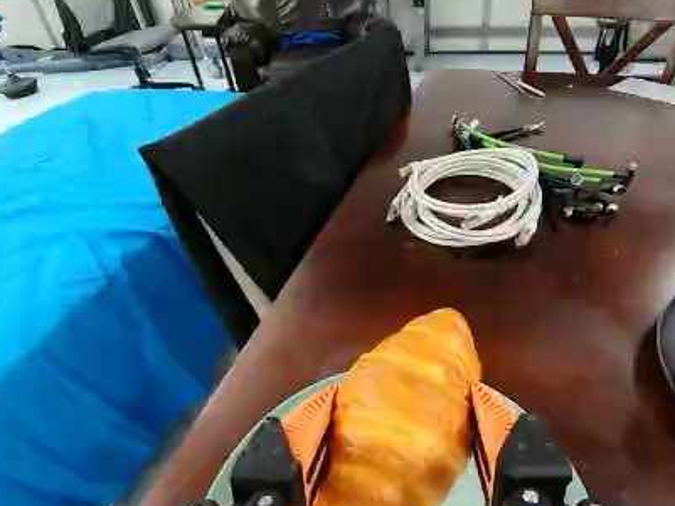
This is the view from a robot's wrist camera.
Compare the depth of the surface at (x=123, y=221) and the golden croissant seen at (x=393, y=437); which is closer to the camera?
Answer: The golden croissant seen at (x=393, y=437)
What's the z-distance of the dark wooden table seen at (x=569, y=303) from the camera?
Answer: 37.7 cm
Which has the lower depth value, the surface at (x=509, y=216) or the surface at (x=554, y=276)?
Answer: The surface at (x=554, y=276)
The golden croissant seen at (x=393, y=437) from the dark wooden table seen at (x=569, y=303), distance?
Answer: 32.0 cm
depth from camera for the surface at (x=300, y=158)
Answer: 62.6 cm
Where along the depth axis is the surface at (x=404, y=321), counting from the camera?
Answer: 38.7 cm
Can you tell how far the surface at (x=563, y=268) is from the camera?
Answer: 42.1 cm
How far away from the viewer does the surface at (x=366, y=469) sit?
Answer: 14.0 cm
